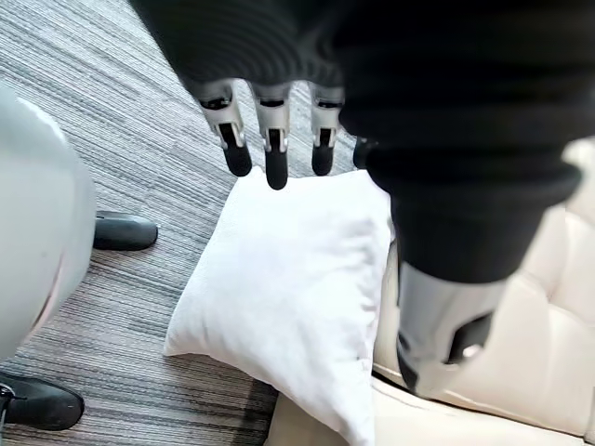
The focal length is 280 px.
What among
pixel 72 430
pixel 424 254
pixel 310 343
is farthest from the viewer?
pixel 72 430

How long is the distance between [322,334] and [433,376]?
0.940 ft

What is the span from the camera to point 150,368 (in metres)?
0.531

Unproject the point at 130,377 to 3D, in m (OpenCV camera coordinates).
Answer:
(-0.317, 0.270, 0.515)

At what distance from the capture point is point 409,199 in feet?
0.210

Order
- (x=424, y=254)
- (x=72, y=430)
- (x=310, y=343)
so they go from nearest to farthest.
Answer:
(x=424, y=254)
(x=310, y=343)
(x=72, y=430)

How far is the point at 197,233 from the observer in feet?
1.948

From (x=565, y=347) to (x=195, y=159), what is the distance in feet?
2.648

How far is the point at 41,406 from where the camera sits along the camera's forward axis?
16.80 inches

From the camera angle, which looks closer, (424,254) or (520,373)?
(424,254)

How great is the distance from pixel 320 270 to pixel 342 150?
505mm

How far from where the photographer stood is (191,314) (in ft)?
1.519

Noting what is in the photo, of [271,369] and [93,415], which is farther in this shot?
[93,415]

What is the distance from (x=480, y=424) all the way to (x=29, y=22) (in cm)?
97.2

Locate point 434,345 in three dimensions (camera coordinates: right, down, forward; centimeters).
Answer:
(3.7, 3.3, 7.9)

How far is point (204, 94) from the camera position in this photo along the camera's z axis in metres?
0.112

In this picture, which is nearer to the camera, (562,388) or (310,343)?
(310,343)

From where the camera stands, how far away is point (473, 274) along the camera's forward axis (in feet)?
0.212

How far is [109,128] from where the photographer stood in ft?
1.768

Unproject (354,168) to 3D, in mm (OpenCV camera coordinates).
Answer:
(144, -176, 809)

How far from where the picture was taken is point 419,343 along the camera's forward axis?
0.271 ft

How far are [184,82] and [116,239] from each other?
0.511 meters
